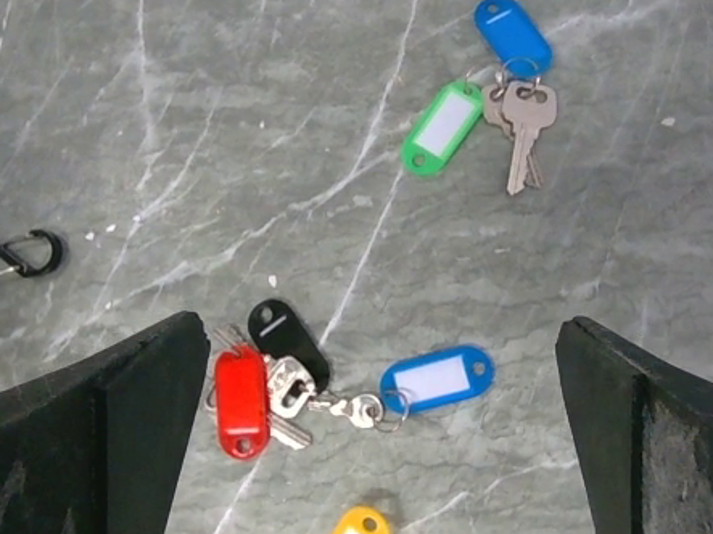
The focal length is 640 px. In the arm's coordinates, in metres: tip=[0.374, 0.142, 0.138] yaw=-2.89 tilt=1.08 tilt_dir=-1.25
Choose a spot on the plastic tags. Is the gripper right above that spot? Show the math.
Plastic tags: at (436, 377)
Spot straight below the gripper: (434, 347)
Offset right in the picture ≈ 0.001 m
Offset up in the picture ≈ -0.013 m
Picture right, in the arm's axes = (cos(yaw), sin(yaw)) = (cos(-2.89), sin(-2.89)) = (-0.969, -0.249)
Picture up, in the arm's axes = (-sin(yaw), cos(yaw)) = (0.249, -0.969)
Move = offset right × picture right + offset up × picture up = 0.001 × (-0.969, -0.249) + (-0.013) × (0.249, -0.969) = (-0.004, 0.012) m
Target = tip + move = (0.374, 0.142) + (-0.004, 0.012) = (0.370, 0.154) m
Length of the move = √((-0.004)² + 0.012²) = 0.013 m
Lined up (within 0.02 m)? 0.013 < 0.02, so yes
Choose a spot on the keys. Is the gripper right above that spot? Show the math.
Keys: at (293, 391)
Spot straight below the gripper: (434, 347)
Offset right in the picture ≈ -0.061 m
Offset up in the picture ≈ -0.019 m
Picture right, in the arm's axes = (cos(yaw), sin(yaw)) = (cos(-2.89), sin(-2.89)) = (-0.969, -0.249)
Picture up, in the arm's axes = (-sin(yaw), cos(yaw)) = (0.249, -0.969)
Move = offset right × picture right + offset up × picture up = -0.061 × (-0.969, -0.249) + (-0.019) × (0.249, -0.969) = (0.054, 0.034) m
Target = tip + move = (0.374, 0.142) + (0.054, 0.034) = (0.428, 0.176) m
Length of the move = √(0.054² + 0.034²) = 0.064 m
Lined up (within 0.02 m)? 0.064 ≥ 0.02, so no
